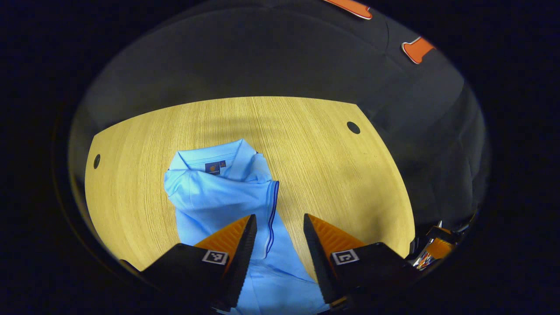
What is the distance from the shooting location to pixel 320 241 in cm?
9.0

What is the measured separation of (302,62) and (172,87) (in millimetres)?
329

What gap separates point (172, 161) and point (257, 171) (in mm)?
174

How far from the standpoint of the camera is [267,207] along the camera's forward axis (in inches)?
8.87

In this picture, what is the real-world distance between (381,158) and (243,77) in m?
0.49

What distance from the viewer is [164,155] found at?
0.751 ft

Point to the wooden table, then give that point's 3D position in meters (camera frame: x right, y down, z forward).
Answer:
(341, 175), at (0.144, 0.039, 0.300)

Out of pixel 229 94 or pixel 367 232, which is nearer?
pixel 367 232

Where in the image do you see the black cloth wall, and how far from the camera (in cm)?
[262,57], 23.1 cm

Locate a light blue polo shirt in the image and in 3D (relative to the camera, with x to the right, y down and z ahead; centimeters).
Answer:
[215, 197], at (-10.9, 7.0, 21.2)

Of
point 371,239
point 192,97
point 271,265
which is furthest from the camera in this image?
point 192,97

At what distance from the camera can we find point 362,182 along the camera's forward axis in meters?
0.31

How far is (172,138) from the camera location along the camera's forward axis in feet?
0.83

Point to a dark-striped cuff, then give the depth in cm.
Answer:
[273, 204], 22.8 cm

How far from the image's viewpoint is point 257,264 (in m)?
0.16

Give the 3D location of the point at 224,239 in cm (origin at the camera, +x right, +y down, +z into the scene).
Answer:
(-4.5, 7.3, 9.0)

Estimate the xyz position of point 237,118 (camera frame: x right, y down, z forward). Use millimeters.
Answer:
(-101, -116, 316)

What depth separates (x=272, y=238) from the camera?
197 mm

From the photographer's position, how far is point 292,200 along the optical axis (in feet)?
0.81

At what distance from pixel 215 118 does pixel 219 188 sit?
0.645ft

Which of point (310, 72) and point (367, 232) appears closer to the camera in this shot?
point (367, 232)
